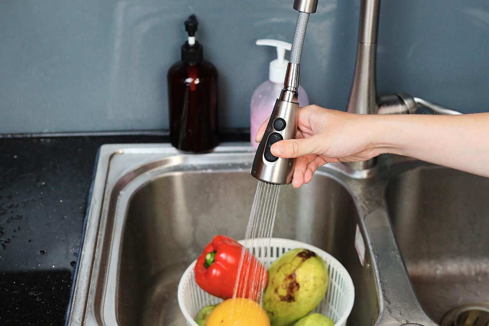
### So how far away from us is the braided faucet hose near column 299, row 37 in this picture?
It's about 1.01 metres away.

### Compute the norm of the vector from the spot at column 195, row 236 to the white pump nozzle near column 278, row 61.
Just about 0.29 metres.

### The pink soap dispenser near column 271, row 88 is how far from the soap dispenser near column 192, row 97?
Best guess: 0.12 metres.

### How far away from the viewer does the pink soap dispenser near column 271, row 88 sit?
The pink soap dispenser near column 271, row 88 sits about 1.31 metres away.

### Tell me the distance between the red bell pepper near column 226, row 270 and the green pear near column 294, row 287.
Looks like 0.09 metres.

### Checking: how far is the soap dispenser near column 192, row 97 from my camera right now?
Maybe 1.28 metres.

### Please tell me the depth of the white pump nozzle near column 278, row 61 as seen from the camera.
The depth is 1.26 metres.

